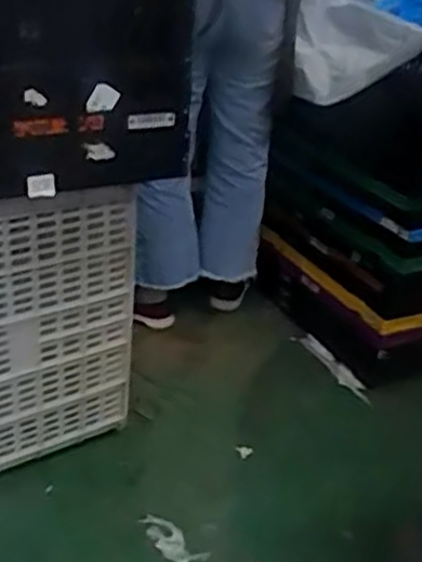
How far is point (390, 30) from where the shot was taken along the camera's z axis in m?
1.96

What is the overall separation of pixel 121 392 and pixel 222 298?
745 mm

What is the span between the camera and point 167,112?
1.26 meters

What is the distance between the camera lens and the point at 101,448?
1.65 metres

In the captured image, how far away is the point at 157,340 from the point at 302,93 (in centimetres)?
80.6

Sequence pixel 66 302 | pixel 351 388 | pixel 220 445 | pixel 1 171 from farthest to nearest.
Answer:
pixel 351 388 → pixel 220 445 → pixel 66 302 → pixel 1 171

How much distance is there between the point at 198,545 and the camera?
1423 mm

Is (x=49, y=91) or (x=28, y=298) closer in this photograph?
(x=49, y=91)

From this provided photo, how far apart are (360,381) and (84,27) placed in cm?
126.4

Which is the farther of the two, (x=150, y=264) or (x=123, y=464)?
(x=150, y=264)

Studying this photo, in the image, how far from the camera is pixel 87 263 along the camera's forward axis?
4.763ft

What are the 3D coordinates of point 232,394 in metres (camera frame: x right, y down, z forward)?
(0.054, 0.296, 1.923)

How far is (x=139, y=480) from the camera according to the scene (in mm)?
1518

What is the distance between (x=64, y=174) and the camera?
47.39 inches

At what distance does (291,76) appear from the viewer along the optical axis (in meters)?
2.15

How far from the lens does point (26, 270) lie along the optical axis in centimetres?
135.3

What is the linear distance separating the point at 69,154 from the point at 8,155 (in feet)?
0.34

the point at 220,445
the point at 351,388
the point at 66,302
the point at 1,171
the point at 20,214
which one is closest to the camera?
the point at 1,171

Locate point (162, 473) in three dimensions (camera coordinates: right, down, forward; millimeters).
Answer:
(-109, 436, 1665)

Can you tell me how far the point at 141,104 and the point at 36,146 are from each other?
193 millimetres

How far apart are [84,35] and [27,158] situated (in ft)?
0.70

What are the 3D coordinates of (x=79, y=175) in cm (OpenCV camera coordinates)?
(-21.5, -17.0, 122.7)

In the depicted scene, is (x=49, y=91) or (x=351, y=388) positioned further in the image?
(x=351, y=388)
